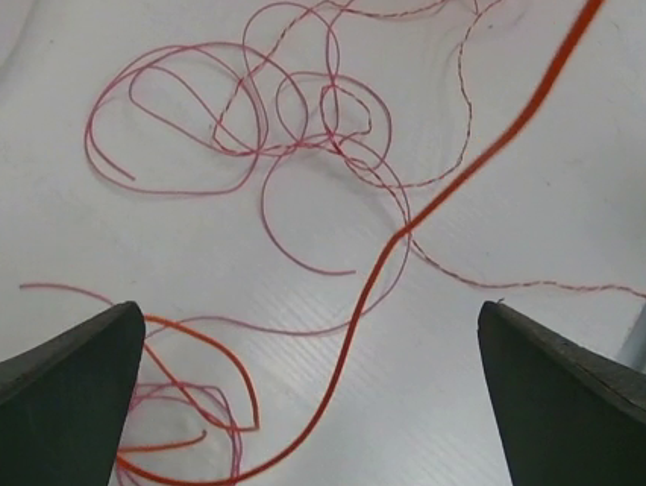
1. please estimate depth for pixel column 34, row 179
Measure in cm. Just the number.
29.9
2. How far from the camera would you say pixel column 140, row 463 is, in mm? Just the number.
260
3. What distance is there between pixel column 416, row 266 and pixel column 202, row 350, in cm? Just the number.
12.4
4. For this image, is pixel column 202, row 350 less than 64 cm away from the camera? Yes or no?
Yes.
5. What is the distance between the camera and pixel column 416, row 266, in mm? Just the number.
330
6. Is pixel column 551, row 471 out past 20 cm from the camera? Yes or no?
No.
